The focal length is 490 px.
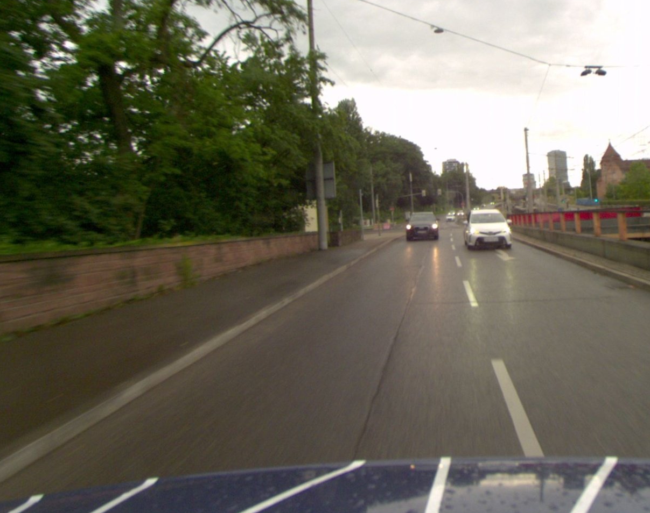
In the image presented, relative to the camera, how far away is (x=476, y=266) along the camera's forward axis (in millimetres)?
17809

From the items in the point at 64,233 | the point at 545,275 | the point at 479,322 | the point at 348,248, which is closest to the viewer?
the point at 479,322

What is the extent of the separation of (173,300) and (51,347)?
3.45 meters

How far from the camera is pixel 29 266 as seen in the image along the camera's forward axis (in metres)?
8.38

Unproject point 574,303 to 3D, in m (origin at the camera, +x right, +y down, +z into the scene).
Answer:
(5.36, 1.07, 9.67)

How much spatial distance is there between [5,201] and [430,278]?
321 inches

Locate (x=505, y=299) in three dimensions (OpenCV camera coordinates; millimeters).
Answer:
(4301, 1047, 11000)

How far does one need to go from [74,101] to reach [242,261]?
18.2 feet

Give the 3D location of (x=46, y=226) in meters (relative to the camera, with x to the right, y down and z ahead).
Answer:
(-5.06, -0.64, 11.02)

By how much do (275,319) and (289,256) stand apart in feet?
34.3

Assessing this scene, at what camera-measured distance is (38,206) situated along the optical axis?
1163 centimetres

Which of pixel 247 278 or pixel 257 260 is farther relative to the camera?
pixel 257 260

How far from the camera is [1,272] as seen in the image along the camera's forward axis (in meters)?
7.56

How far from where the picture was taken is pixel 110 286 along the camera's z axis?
9.57 meters

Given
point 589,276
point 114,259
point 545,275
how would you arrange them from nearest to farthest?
point 114,259
point 589,276
point 545,275

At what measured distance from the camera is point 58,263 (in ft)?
29.3

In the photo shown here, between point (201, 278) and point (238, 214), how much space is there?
200 inches

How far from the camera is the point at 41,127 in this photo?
31.4 feet

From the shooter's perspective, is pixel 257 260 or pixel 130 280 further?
pixel 257 260

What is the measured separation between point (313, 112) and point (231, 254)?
901 centimetres

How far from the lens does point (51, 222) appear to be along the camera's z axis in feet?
36.6

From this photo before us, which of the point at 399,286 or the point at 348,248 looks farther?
the point at 348,248

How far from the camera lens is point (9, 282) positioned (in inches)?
303
